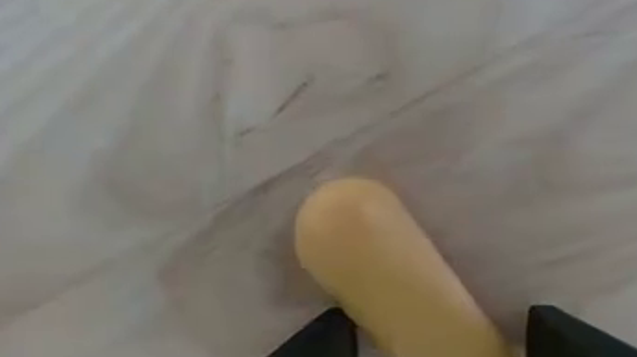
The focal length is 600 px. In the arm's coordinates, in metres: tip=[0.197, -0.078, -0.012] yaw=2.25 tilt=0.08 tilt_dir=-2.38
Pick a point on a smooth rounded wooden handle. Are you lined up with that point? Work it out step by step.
Smooth rounded wooden handle: at (400, 291)
Going straight down, the gripper lands at: (432, 330)
Offset right in the picture: about -0.006 m
Offset up in the picture: about 0.009 m
Picture right, in the arm's axes = (cos(yaw), sin(yaw)) = (cos(2.25), sin(2.25)) = (-0.628, 0.778)
Picture up, in the arm's axes = (-sin(yaw), cos(yaw)) = (-0.778, -0.628)
Move = offset right * picture right + offset up * picture up = -0.006 * (-0.628, 0.778) + 0.009 * (-0.778, -0.628) = (-0.003, -0.010) m
Target = tip + move = (0.197, -0.078) + (-0.003, -0.010) = (0.194, -0.088) m
Length of the move = sqrt((-0.003)^2 + (-0.010)^2) = 0.010 m
Lined up (within 0.02 m)? 0.010 < 0.02, so yes
